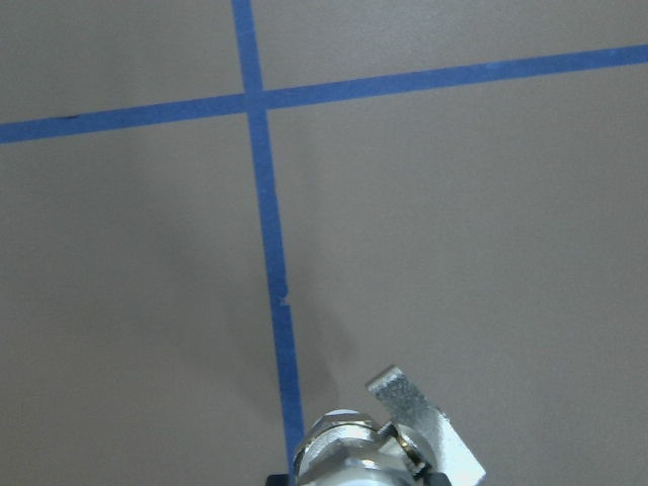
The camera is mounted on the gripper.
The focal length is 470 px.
Q1. How far back from the lens is point <640, 428> (centimeters)? A rough figure will do. Just the number.
A1. 24

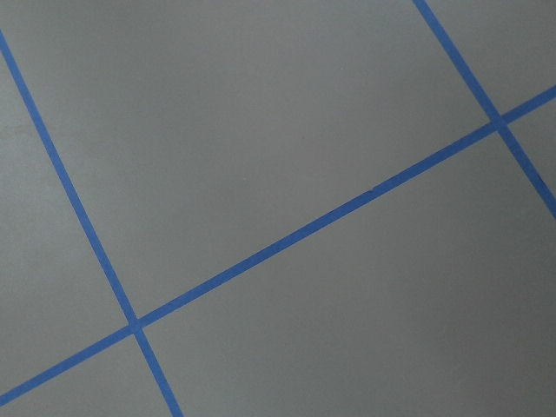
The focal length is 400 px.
Q2. How far back from the lens is point <110, 215> (centimeters)? A rough figure will do. Just the number.
A2. 42

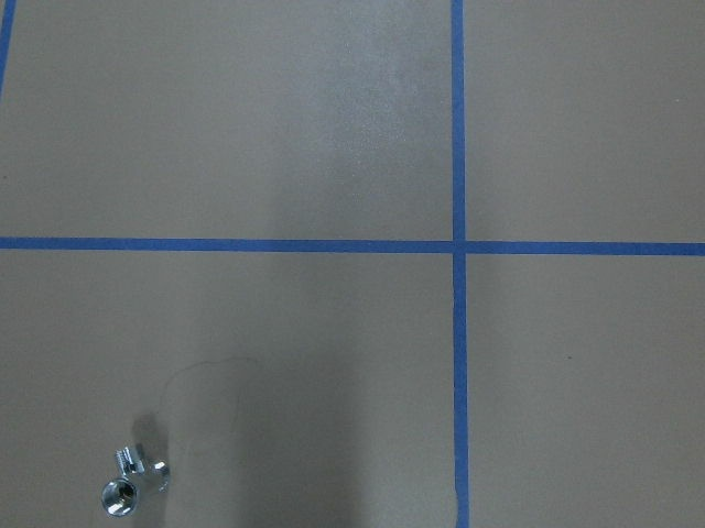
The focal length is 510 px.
Q3. How far back from the lens is point <637, 463> (centimeters)? A rough figure will do. Just the number.
A3. 37

